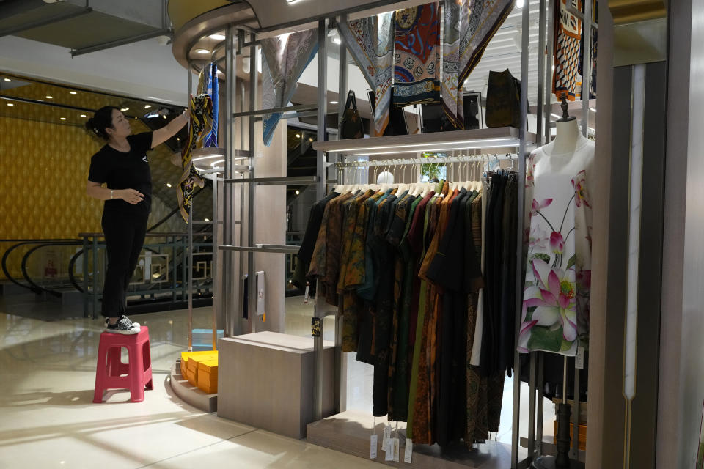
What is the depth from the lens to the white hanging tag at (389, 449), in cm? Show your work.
Edges: (390, 438), (388, 461)
Actual size across the line of sight ≈ 11.0 cm
Apparent size = √((390 − 388)² + (461 − 438)²) = 23 px
Focal length ≈ 600 px
Distance from the camera = focal length × actual size ÷ apparent size = 600 × 11.0 ÷ 23 = 287.0 cm
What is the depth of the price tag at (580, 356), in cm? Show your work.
Edges: (579, 346), (578, 369)
Actual size across the line of sight ≈ 8.8 cm
Apparent size = √((579 − 578)² + (369 − 346)²) = 23 px
Distance from the camera = focal length × actual size ÷ apparent size = 600 × 8.8 ÷ 23 = 229.6 cm
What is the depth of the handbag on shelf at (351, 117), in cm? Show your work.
Edges: (351, 90), (351, 139)
Actual size across the line of sight ≈ 26.4 cm
Apparent size = 139 − 90 = 49 px
Distance from the camera = focal length × actual size ÷ apparent size = 600 × 26.4 ÷ 49 = 323.3 cm
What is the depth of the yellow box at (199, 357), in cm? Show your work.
Edges: (181, 373), (217, 350)
Actual size across the line of sight ≈ 30.5 cm
Apparent size = √((217 − 181)² + (373 − 350)²) = 43 px
Distance from the camera = focal length × actual size ÷ apparent size = 600 × 30.5 ÷ 43 = 425.6 cm
